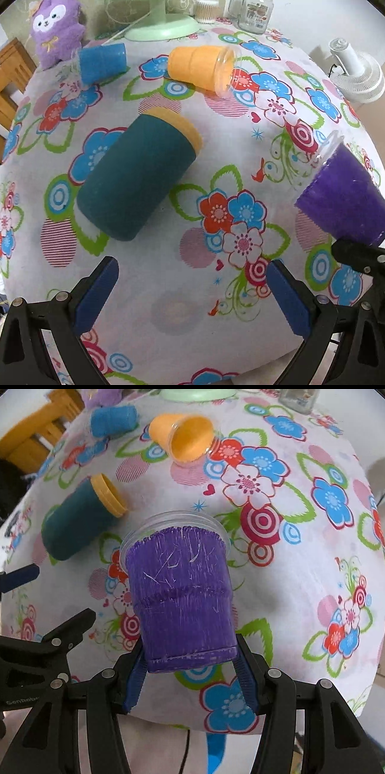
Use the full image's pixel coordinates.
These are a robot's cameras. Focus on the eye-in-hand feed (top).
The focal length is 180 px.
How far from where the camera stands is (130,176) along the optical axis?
0.12 meters

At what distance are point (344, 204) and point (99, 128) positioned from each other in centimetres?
25.6

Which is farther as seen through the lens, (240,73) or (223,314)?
(240,73)

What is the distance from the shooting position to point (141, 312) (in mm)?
141

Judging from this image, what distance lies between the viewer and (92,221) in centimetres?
12.0

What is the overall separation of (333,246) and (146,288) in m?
0.16

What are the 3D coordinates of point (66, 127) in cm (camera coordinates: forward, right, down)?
(19.9, -17.6, -9.5)

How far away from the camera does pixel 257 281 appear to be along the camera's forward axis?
15.4 centimetres

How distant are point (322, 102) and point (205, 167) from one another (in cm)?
27.2

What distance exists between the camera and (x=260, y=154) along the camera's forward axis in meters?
0.19

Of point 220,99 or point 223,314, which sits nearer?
point 223,314

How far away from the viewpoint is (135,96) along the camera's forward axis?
215mm

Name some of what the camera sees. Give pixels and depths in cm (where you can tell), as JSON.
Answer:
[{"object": "purple plush toy", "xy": [56, 32]}, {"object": "blue cup", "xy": [99, 63], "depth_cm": 18.8}, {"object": "white floor fan", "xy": [355, 77]}, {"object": "orange cup", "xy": [200, 70], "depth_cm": 17.6}, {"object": "glass jar", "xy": [254, 14]}]

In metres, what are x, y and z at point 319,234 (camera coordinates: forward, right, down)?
(0.170, 0.148, 0.046)

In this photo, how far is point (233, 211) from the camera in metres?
0.17

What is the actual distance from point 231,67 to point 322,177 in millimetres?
203

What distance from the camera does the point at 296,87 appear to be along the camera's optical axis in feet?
0.80

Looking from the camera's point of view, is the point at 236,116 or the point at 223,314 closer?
the point at 223,314
